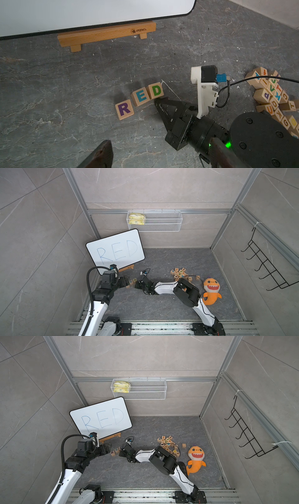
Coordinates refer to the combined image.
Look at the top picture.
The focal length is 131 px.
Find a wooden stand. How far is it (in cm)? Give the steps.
Pixel: (105, 33)
Edge pixels: (59, 43), (155, 29)
Span in pixels = sqrt((155 - 59)**2 + (43 - 29)**2) = 97 px
Actual span ~ 18.8 cm
Distance from the camera = focal length * actual span / span in pixels = 131 * 18.8 / 97 = 25.4 cm
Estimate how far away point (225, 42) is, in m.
0.456
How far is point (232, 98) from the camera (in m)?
0.390
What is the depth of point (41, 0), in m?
0.197
